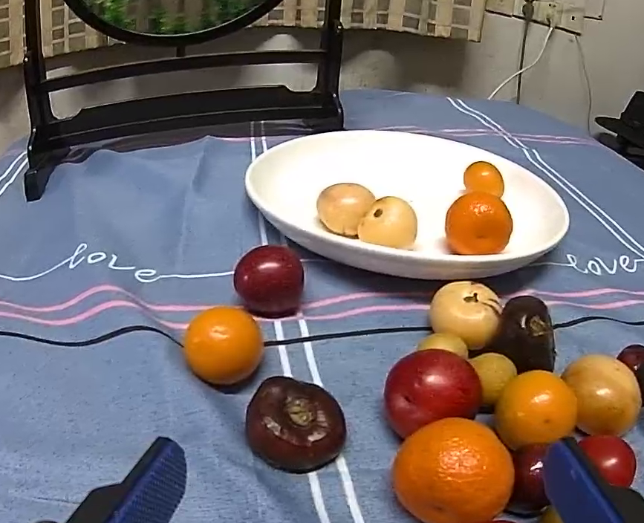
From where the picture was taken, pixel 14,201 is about 38.7 centimeters away.
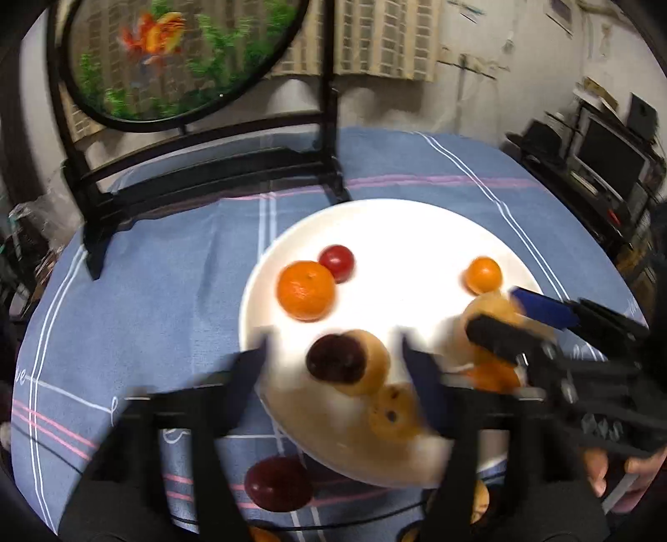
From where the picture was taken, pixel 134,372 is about 14.9 centimeters away.
